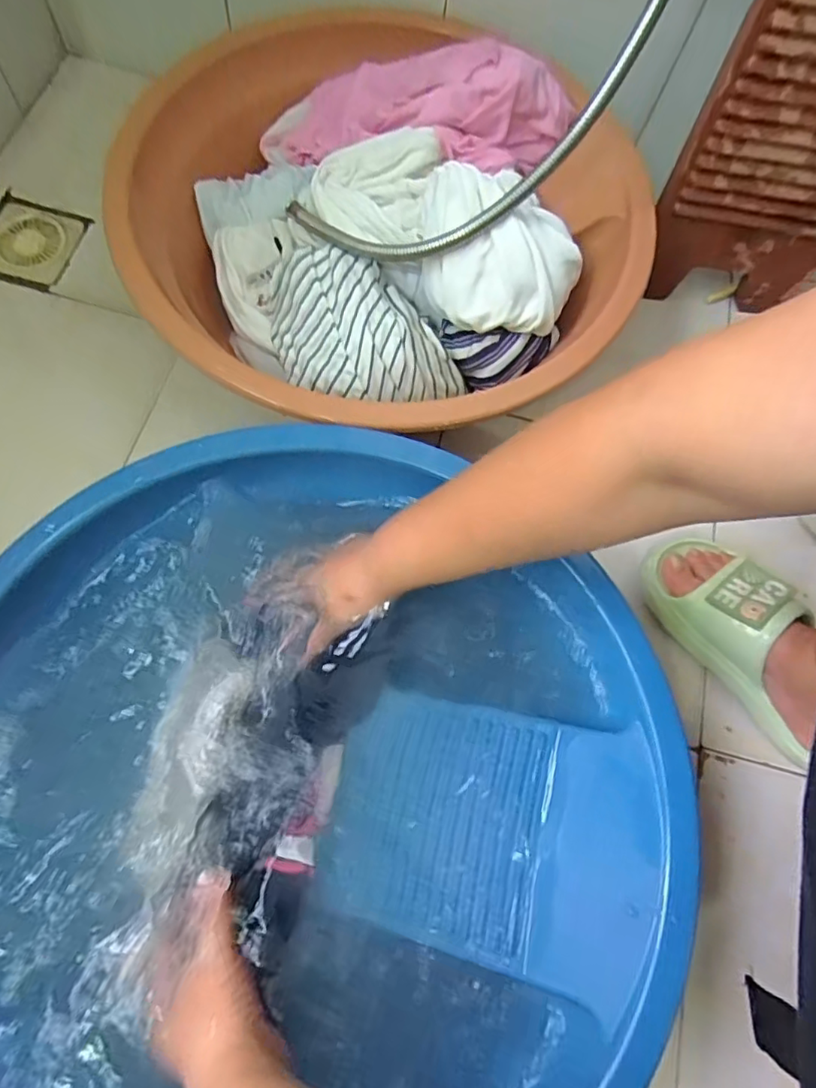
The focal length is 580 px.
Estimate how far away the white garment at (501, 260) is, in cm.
51.5
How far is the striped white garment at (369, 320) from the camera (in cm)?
52.9
